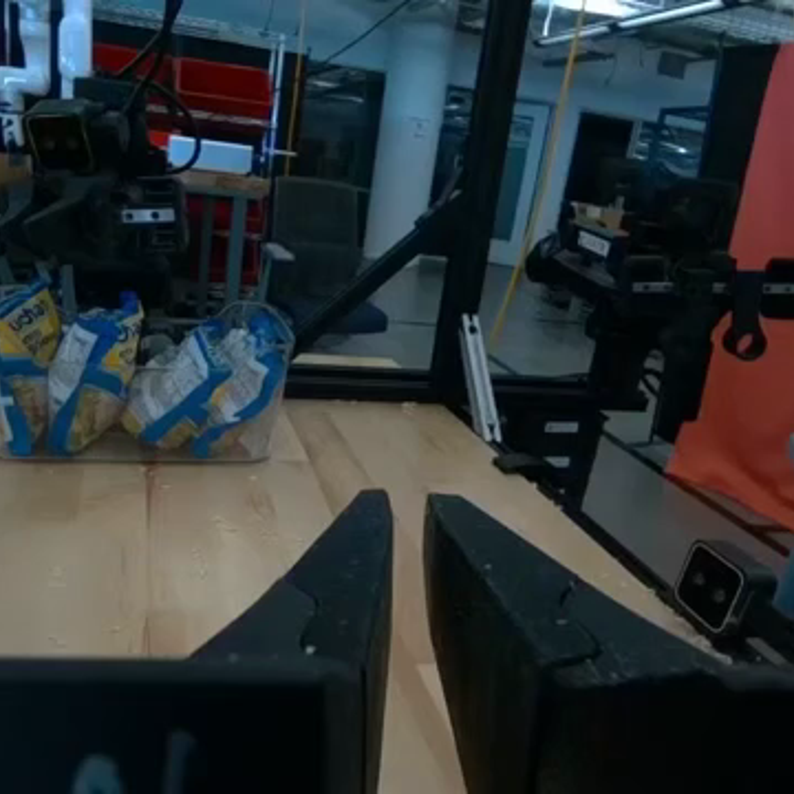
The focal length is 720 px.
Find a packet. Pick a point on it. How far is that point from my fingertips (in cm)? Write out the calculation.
Where the fingertips would meet: at (419, 529), depth: about 11.0 cm
Packet: at (95, 360), depth: about 53.3 cm
Ahead = object depth - fingertip depth = 53.3 - 11.0 = 42.3 cm
Right of the fingertips: about -20.2 cm
Down from the fingertips: about -5.2 cm
Total distance = sqrt(ahead^2 + right^2 + down^2) = sqrt(42.3^2 + (-20.2)^2 + (-5.2)^2) = 47.2 cm
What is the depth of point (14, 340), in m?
0.56
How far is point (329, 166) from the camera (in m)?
4.79
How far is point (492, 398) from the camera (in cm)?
78.1
